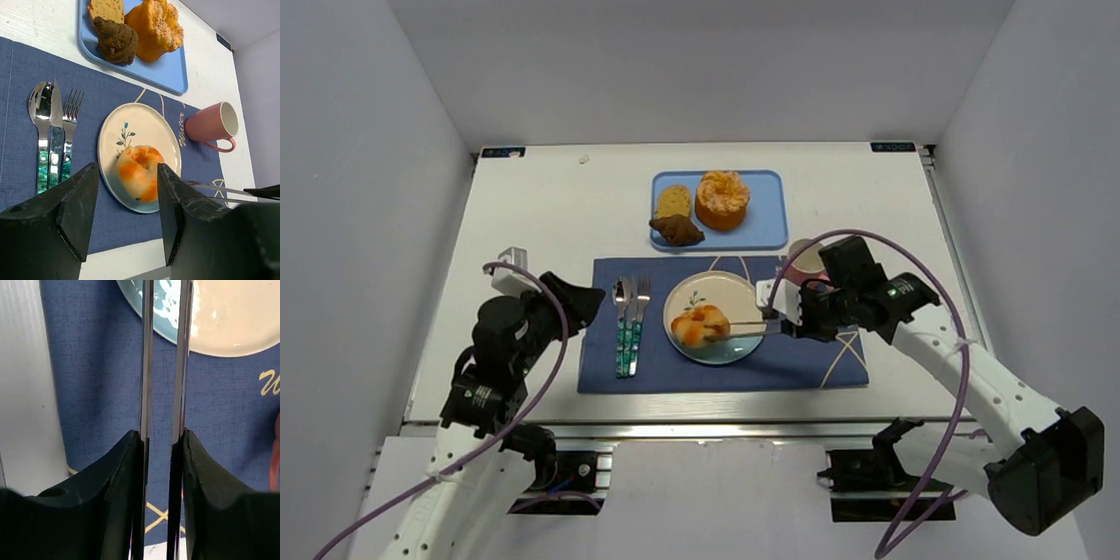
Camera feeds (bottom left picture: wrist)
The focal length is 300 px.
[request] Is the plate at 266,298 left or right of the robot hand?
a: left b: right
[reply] b
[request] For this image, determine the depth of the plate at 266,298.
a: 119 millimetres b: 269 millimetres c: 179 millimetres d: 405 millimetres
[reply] b
